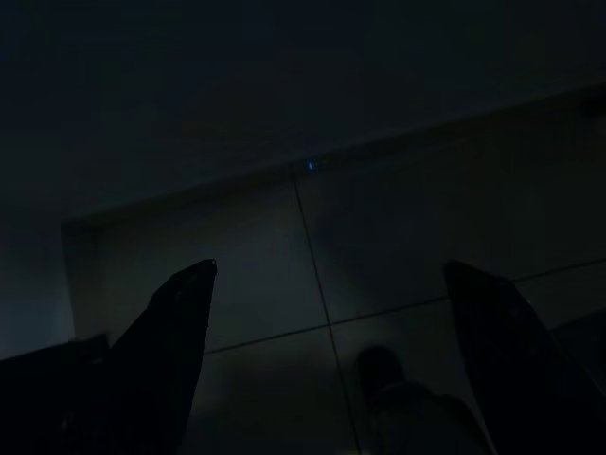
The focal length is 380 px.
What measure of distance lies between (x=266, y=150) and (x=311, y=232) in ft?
0.597

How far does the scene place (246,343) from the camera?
644 millimetres

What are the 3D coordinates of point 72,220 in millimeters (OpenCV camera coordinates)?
(-382, -13, 622)

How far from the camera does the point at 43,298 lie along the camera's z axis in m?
0.548

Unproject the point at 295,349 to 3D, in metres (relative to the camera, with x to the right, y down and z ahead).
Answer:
(-0.012, 0.205, 0.641)

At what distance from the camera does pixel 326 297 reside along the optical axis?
65.2 centimetres

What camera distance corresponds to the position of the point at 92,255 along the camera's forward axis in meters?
0.662

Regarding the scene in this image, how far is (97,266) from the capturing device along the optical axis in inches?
26.33

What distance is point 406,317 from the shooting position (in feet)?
2.094

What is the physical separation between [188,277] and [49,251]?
0.600 metres

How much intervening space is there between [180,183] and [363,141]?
0.976 feet

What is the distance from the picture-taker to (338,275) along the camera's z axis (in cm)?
65.6

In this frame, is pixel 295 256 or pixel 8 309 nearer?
pixel 8 309

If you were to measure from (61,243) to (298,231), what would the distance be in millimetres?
386

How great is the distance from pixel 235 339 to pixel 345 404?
0.696ft

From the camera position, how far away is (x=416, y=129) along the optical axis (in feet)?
1.981

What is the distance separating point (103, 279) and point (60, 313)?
116 millimetres

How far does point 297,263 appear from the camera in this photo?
0.662 meters

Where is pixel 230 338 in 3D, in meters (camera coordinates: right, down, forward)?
(-0.123, 0.188, 0.645)
